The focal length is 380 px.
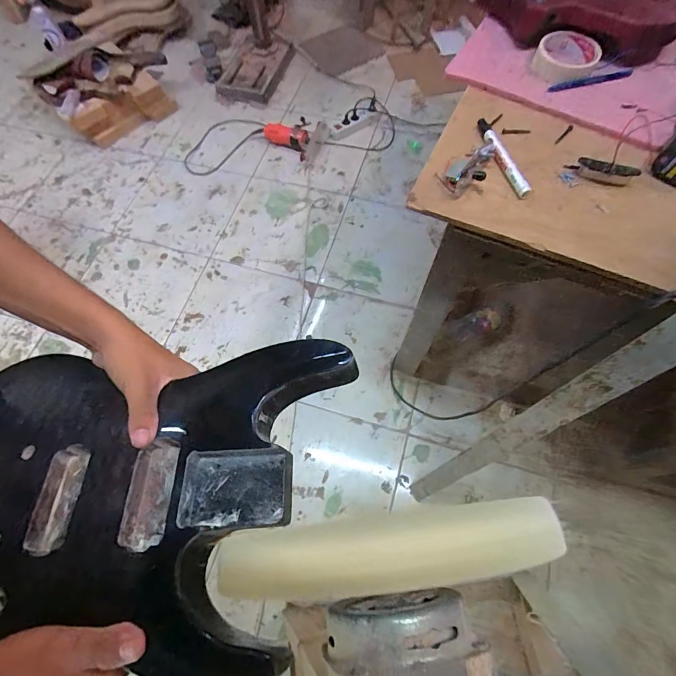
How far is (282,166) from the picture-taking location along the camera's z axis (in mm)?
1481

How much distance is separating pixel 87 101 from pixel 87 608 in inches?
69.80

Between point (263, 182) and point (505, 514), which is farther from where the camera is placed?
point (263, 182)

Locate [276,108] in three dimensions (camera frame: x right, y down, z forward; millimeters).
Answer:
(-256, -951, 1576)

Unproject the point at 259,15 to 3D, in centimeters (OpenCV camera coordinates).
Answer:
(-35.6, -146.5, 172.4)

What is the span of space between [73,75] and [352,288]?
4.320 feet

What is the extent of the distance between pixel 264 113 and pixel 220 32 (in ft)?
2.43

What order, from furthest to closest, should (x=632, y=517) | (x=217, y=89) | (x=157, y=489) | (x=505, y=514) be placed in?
(x=217, y=89) > (x=632, y=517) > (x=157, y=489) > (x=505, y=514)

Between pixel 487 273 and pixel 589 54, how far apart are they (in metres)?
0.36

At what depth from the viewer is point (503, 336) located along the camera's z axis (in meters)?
1.18

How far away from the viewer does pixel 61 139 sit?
1.55m

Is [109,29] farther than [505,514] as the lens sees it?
Yes

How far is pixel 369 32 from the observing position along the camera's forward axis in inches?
71.07

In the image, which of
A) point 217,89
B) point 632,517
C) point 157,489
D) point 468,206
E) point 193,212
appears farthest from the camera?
point 217,89

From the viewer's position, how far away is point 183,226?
54.18 inches

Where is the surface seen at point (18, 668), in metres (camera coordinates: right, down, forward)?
(-0.206, 0.212, 0.244)

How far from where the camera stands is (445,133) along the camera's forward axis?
21.87 inches

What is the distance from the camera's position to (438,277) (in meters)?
0.68

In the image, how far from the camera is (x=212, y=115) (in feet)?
5.37

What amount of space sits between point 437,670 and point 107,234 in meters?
1.51

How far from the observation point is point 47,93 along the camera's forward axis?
143.5 cm

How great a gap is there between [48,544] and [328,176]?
4.470 ft

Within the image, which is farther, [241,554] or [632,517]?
[632,517]
